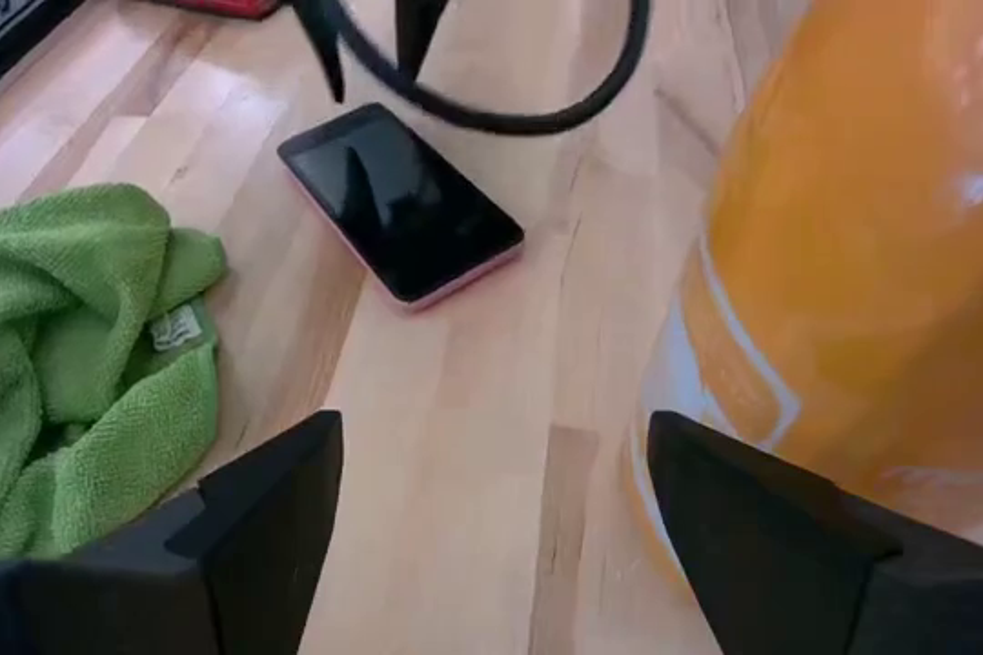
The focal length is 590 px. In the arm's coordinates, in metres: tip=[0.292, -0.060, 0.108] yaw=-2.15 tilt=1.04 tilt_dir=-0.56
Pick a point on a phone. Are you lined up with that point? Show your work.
Phone: at (430, 235)
Going straight down, the gripper lands at: (488, 607)
Offset right in the picture: about -0.020 m
Offset up in the picture: about 0.172 m
Picture right, in the arm's axes = (cos(yaw), sin(yaw)) = (cos(-2.15), sin(-2.15)) = (-0.547, -0.837)
Picture up, in the arm's axes = (-sin(yaw), cos(yaw)) = (0.837, -0.547)
Move = offset right * picture right + offset up * picture up = -0.020 * (-0.547, -0.837) + 0.172 * (0.837, -0.547) = (0.155, -0.077) m
New position = tip + move = (0.292, -0.060) + (0.155, -0.077) = (0.447, -0.137) m
Length of the move = sqrt(0.155^2 + (-0.077)^2) = 0.173 m
Lined up (within 0.02 m)? 0.173 >= 0.02, so no
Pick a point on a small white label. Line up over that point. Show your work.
Small white label: at (175, 328)
Going straight down, the gripper lands at: (488, 607)
Offset right in the picture: about -0.140 m
Offset up in the picture: about 0.122 m
Picture right, in the arm's axes = (cos(yaw), sin(yaw)) = (cos(-2.15), sin(-2.15)) = (-0.547, -0.837)
Picture up, in the arm's axes = (-sin(yaw), cos(yaw)) = (0.837, -0.547)
Move = offset right * picture right + offset up * picture up = -0.140 * (-0.547, -0.837) + 0.122 * (0.837, -0.547) = (0.179, 0.050) m
New position = tip + move = (0.292, -0.060) + (0.179, 0.050) = (0.471, -0.010) m
Length of the move = sqrt(0.179^2 + 0.050^2) = 0.186 m
Already lined up (within 0.02 m)? 0.186 >= 0.02, so no
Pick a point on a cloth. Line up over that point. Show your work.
Cloth: at (33, 424)
Going straight down, the gripper lands at: (488, 607)
Offset right in the picture: about -0.173 m
Offset up in the picture: about 0.062 m
Picture right, in the arm's axes = (cos(yaw), sin(yaw)) = (cos(-2.15), sin(-2.15)) = (-0.547, -0.837)
Picture up, in the arm's axes = (-sin(yaw), cos(yaw)) = (0.837, -0.547)
Move = offset right * picture right + offset up * picture up = -0.173 * (-0.547, -0.837) + 0.062 * (0.837, -0.547) = (0.147, 0.111) m
New position = tip + move = (0.292, -0.060) + (0.147, 0.111) = (0.439, 0.051) m
Length of the move = sqrt(0.147^2 + 0.111^2) = 0.184 m
Already lined up (within 0.02 m)? 0.184 >= 0.02, so no
